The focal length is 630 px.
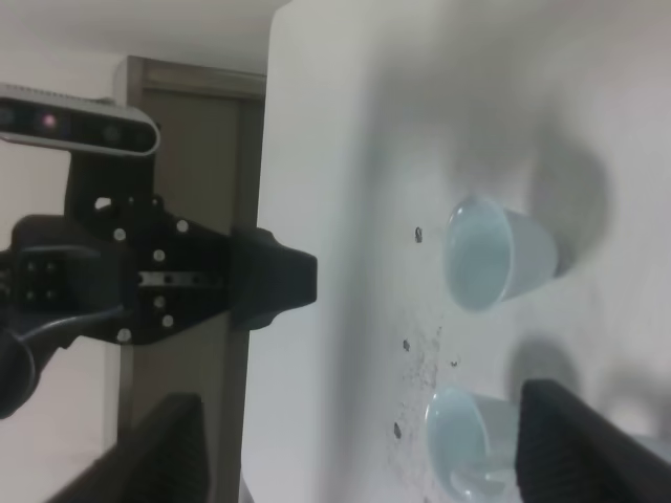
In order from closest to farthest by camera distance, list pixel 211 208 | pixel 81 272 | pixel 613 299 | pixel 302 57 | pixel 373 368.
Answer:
pixel 81 272
pixel 613 299
pixel 373 368
pixel 302 57
pixel 211 208

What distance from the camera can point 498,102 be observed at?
0.353m

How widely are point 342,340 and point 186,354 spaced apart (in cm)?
103.5

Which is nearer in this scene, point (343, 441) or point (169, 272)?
point (169, 272)

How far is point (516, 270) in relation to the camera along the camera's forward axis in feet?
0.891

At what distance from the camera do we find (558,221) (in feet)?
1.001

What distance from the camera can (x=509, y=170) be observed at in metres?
0.341

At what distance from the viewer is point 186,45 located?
3.628 feet

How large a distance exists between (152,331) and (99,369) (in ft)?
4.120

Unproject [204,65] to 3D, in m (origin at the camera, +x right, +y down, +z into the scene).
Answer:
(-0.249, -0.366, 1.225)

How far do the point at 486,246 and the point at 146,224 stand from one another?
164 millimetres

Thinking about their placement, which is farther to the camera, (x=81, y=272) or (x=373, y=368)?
(x=373, y=368)

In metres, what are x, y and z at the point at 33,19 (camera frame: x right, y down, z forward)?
(-0.471, -0.370, 0.998)

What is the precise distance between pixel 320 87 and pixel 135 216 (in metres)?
0.386

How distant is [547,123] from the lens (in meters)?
0.315

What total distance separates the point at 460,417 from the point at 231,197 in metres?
1.137

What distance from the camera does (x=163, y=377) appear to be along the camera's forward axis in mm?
1498

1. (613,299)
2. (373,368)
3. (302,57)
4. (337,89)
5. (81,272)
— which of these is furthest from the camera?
(302,57)

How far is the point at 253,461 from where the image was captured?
31.64 inches

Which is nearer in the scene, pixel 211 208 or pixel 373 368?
pixel 373 368

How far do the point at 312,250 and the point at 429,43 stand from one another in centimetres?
25.5

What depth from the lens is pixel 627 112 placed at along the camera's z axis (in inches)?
10.62

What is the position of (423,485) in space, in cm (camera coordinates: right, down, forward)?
(5.8, 15.1, 41.9)
